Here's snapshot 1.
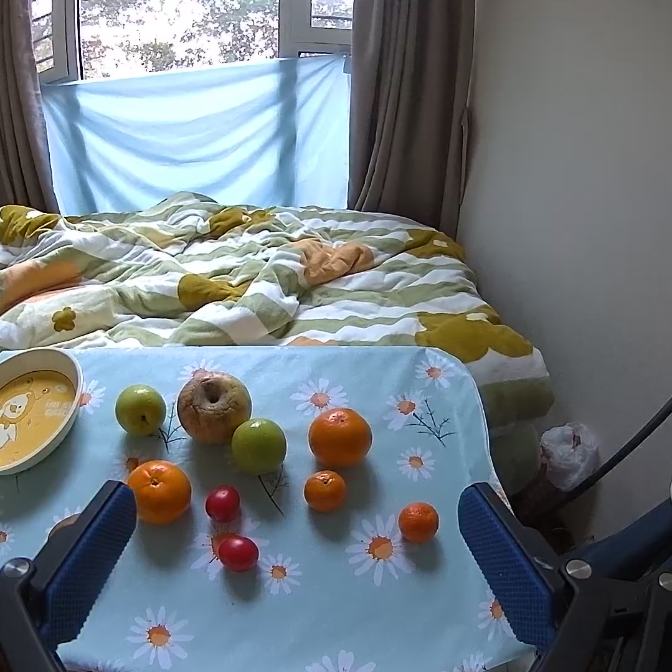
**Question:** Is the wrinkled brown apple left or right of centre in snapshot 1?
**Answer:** left

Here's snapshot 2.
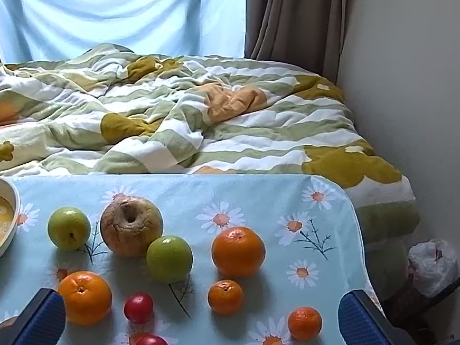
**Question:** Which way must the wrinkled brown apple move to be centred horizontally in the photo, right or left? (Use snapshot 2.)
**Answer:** right

